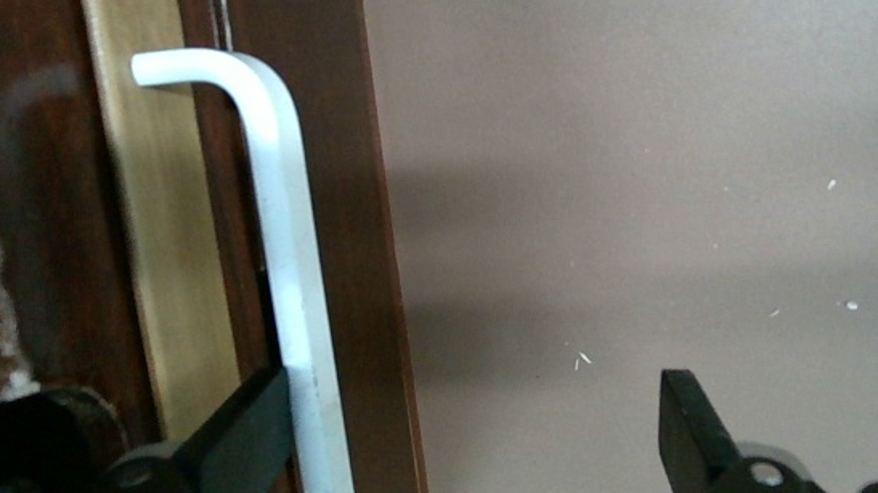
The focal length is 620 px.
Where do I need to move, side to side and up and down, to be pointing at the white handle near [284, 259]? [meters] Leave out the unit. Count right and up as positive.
[-0.040, 0.044]
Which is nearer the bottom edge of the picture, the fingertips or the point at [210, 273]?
the fingertips
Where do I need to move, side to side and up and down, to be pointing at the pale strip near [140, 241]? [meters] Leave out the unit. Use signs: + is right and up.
[-0.071, 0.049]
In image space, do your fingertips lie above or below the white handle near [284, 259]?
below
